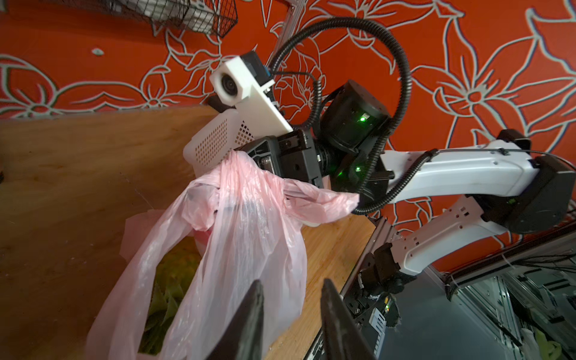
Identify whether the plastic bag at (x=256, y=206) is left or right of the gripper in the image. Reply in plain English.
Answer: The plastic bag at (x=256, y=206) is positioned to the gripper's left.
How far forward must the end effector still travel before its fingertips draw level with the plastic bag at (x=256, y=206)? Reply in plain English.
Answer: The forward distance from the fingertips along the tool axis to the plastic bag at (x=256, y=206) is 67 mm.
